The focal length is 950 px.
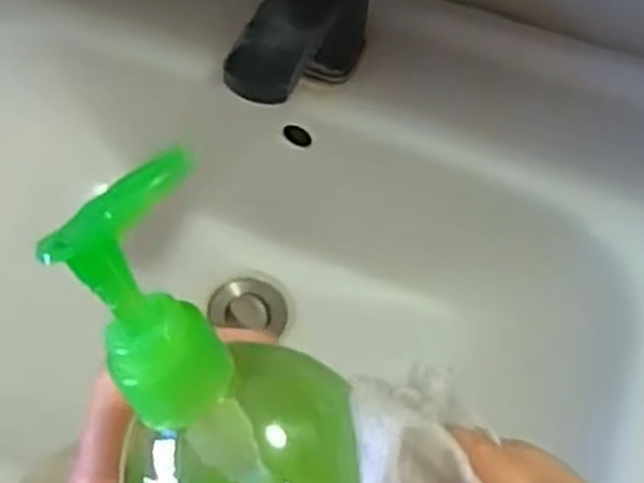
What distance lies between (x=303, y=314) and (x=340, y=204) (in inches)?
3.53

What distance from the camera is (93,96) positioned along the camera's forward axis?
667mm

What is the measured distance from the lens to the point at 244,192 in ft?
2.288

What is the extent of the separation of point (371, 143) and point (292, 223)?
83mm

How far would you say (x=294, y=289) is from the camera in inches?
28.28

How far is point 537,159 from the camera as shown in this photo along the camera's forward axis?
66.4 cm

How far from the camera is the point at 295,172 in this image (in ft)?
2.259

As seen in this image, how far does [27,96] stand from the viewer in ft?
2.144

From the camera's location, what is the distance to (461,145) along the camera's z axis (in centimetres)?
67.5

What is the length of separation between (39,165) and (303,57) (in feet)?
0.750

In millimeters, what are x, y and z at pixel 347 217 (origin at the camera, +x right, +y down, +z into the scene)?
(17, -19, 693)

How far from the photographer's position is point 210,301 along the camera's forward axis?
2.383 ft

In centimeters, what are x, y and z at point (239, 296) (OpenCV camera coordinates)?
(-6.4, 3.9, 73.0)

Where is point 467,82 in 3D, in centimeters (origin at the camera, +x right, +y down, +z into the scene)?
(10.3, -11.5, 67.3)

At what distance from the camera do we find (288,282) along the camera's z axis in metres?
0.719
